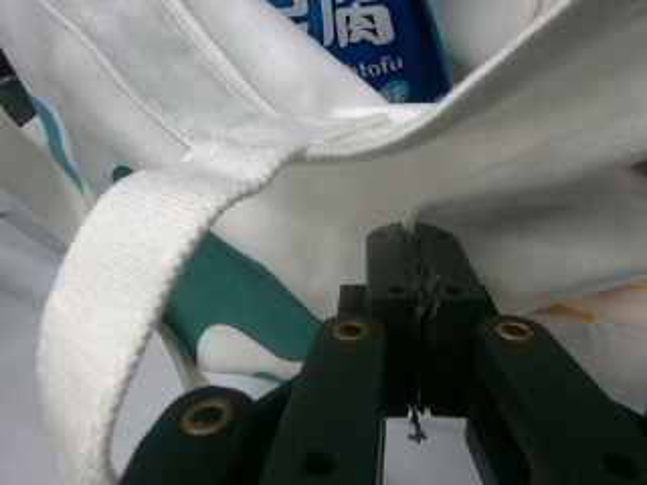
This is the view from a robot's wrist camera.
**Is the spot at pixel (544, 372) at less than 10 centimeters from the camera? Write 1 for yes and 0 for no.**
1

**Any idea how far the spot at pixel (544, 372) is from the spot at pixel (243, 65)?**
11.5 centimeters.

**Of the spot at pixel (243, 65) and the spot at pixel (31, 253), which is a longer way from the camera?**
The spot at pixel (31, 253).

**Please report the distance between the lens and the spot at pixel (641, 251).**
12.3 centimeters.

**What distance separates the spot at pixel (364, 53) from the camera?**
18.1 centimeters.

